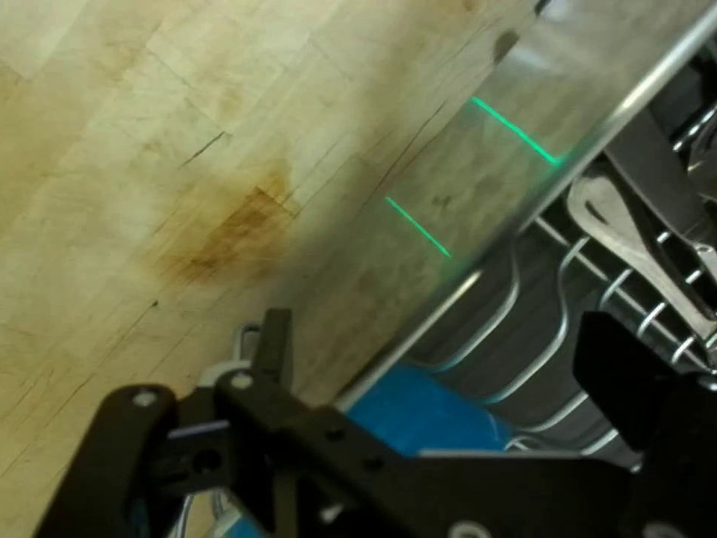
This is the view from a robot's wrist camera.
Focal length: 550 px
greater camera distance (pixel (673,178), pixel (470,487)): pixel (673,178)
farther item, pixel (657,312) vs pixel (701,112): pixel (657,312)
depth of pixel (591,175): 0.22 m
